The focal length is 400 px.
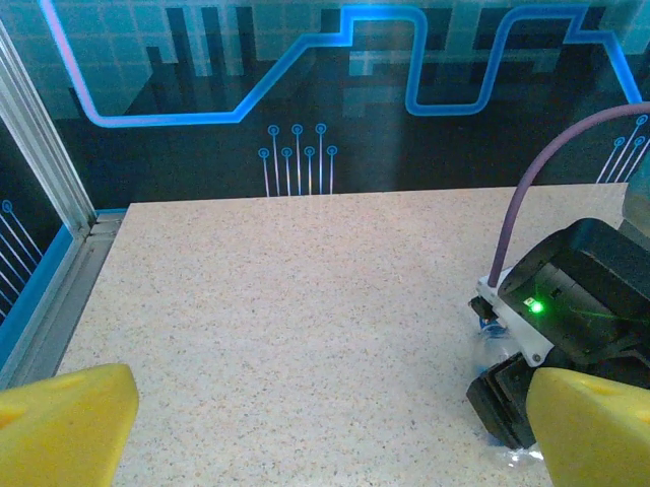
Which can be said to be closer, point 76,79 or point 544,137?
point 76,79

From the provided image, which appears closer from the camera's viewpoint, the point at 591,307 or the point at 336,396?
the point at 591,307

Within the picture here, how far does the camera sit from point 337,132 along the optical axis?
2.042 ft

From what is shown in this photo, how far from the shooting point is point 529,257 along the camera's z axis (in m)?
0.253

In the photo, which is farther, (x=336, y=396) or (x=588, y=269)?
(x=336, y=396)

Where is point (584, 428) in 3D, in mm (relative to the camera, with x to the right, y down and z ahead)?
(49, 35, 74)

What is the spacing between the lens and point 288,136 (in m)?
0.621

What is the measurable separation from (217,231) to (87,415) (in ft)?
1.849

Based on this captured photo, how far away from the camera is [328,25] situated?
20.44 inches

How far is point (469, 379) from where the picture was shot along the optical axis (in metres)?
0.446

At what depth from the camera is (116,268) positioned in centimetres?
56.5

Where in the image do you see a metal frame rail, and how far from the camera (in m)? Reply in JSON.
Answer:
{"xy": [46, 172], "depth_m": 0.588}

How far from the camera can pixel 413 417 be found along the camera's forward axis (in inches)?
16.33

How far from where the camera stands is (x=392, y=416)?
1.363ft

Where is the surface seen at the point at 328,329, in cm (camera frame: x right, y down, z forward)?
(0.5, 10.8, 49.4)

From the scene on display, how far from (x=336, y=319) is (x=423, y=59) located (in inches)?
15.08

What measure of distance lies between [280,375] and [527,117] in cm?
54.8

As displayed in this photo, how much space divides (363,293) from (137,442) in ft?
1.012
